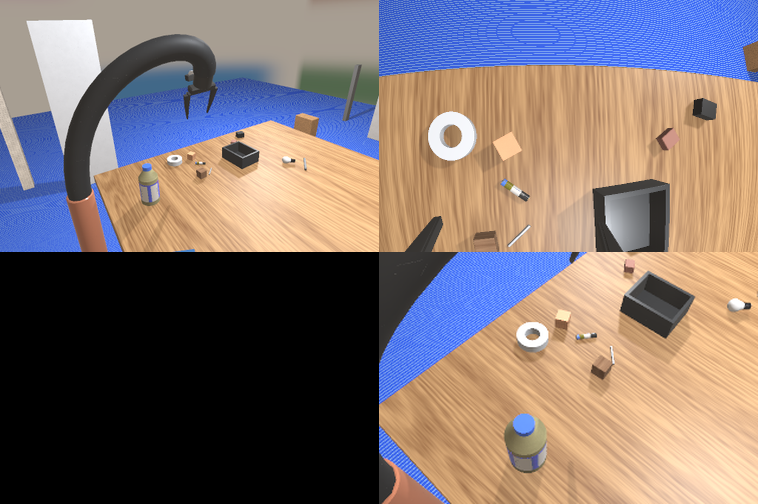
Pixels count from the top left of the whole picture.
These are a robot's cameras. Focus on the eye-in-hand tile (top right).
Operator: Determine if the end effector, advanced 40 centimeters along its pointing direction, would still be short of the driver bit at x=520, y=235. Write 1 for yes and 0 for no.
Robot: 0
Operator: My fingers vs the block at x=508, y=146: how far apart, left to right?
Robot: 3.0 centimeters to the left to line up with the block at x=508, y=146.
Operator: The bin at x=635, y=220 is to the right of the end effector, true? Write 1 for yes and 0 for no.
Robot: 1
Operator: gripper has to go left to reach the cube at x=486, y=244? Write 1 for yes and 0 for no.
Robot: 1
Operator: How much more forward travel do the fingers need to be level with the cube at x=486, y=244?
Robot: 12.8 centimeters.
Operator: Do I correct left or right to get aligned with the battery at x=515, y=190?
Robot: For the battery at x=515, y=190, it's left.
